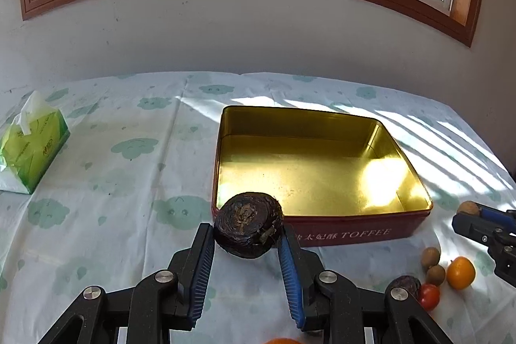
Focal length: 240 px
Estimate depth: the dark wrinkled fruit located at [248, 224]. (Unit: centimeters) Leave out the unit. 11.2
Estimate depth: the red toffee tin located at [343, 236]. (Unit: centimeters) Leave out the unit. 21.4
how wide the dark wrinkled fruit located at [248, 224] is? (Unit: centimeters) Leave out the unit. 3.4
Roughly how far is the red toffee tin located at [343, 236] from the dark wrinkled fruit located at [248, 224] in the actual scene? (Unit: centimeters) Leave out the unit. 14.3
